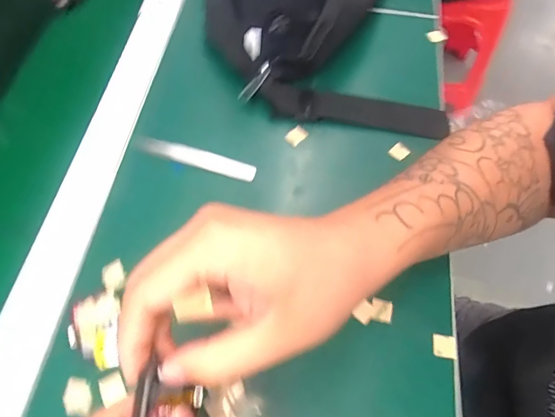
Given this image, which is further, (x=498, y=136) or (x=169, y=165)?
(x=169, y=165)

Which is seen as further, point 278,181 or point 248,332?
point 278,181

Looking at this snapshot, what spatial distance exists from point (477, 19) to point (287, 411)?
3.823 feet

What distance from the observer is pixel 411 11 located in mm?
475

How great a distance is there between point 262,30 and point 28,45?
896 millimetres

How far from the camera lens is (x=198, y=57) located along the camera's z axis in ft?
1.686

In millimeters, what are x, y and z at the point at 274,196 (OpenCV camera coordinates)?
(-3, -11, 386)

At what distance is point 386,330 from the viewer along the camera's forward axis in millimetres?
310

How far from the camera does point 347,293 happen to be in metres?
0.207

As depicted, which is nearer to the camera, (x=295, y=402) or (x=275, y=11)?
(x=295, y=402)

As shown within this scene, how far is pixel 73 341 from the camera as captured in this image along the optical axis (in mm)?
290

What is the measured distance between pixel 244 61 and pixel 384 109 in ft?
0.485

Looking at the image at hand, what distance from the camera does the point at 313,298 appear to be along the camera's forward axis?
19.6 cm

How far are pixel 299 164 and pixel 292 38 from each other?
119 mm

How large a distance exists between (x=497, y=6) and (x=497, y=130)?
97.9 cm

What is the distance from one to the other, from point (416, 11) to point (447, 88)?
0.879 meters

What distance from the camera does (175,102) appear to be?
52.0 cm

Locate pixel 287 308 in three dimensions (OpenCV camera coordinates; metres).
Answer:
(0.005, 0.047, 0.190)

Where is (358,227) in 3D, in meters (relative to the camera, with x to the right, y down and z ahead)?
(0.044, 0.011, 0.218)

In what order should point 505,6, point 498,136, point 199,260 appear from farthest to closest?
point 505,6 → point 498,136 → point 199,260

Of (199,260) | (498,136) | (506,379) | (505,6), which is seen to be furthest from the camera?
(505,6)

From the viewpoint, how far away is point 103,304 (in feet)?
0.997

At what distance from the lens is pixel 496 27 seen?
1.117m
